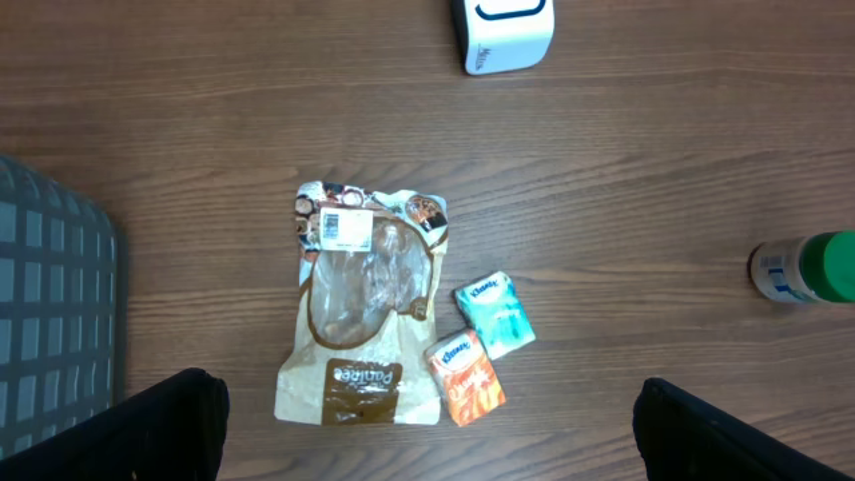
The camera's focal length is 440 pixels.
Question: Would nudging the white barcode sticker at pixel (345, 222) rightward in the camera's view give it more room from the teal tissue pack at pixel (488, 301)?
Answer: no

Question: If something were placed exactly halfway between the teal tissue pack at pixel (488, 301) and the white barcode sticker at pixel (345, 222), would it appear to the left of the teal tissue pack at pixel (488, 301)?
Answer: yes

